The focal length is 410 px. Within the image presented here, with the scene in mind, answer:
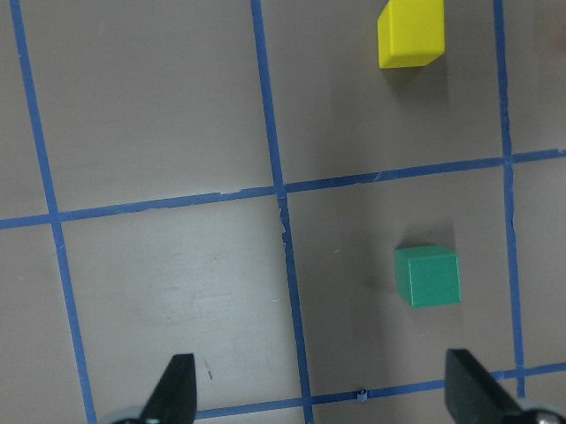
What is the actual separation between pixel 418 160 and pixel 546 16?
194 mm

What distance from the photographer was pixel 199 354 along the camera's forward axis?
0.450m

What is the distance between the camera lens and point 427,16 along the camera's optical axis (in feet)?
1.206

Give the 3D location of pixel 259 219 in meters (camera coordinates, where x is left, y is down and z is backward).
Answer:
(0.027, 0.006, -0.434)

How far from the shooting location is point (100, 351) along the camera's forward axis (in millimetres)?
447

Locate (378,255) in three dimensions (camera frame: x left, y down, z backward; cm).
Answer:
(-10.0, 4.5, -44.0)

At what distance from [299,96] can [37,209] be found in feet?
0.978

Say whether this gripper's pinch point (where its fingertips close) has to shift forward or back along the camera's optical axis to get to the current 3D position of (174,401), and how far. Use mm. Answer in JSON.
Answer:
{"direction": "back", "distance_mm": 41}

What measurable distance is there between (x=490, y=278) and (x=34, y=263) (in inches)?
19.27

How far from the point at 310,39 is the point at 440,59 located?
0.135m

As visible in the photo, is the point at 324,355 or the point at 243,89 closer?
the point at 243,89

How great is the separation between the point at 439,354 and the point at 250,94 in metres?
0.347

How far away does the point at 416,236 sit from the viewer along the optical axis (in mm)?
439

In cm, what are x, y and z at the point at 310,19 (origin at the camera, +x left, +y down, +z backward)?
(-2.6, -19.6, -41.3)

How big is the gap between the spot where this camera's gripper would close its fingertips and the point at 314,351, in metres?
0.306

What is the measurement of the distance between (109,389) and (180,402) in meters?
0.389

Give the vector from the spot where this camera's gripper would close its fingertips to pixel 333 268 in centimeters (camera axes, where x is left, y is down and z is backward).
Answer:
(-4.0, 0.1, -28.1)

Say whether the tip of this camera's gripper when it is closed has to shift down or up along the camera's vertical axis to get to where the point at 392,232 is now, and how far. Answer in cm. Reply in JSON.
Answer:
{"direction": "up", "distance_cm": 3.7}

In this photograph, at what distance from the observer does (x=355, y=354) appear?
1.483 feet

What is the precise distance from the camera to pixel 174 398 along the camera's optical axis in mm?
120

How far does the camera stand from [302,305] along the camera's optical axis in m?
0.445

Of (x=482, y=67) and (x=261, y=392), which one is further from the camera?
(x=261, y=392)

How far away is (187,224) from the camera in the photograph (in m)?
0.434

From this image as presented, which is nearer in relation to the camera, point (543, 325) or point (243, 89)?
point (243, 89)

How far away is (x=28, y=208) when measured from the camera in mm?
430
